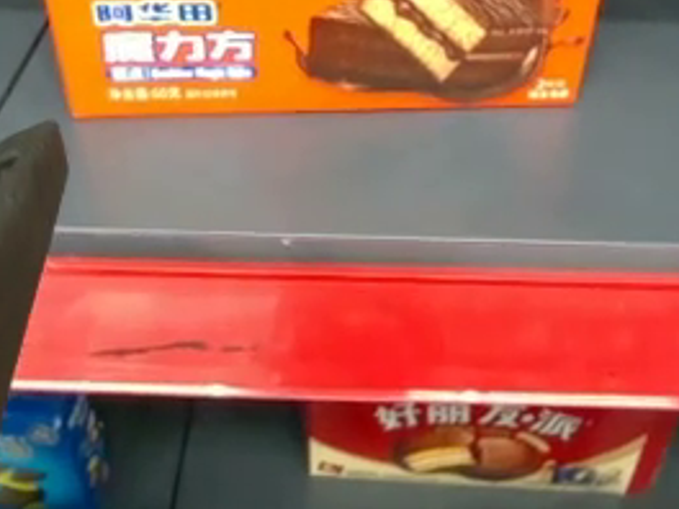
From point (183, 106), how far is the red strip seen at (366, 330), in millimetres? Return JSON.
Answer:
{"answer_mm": 105}
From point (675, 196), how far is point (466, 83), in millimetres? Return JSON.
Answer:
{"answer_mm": 82}
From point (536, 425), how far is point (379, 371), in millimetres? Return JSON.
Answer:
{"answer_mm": 400}
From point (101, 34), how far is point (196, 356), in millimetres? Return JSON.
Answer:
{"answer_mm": 109}
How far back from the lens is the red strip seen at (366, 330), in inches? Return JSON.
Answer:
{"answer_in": 10.1}
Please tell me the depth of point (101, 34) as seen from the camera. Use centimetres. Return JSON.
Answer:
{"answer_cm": 27.0}
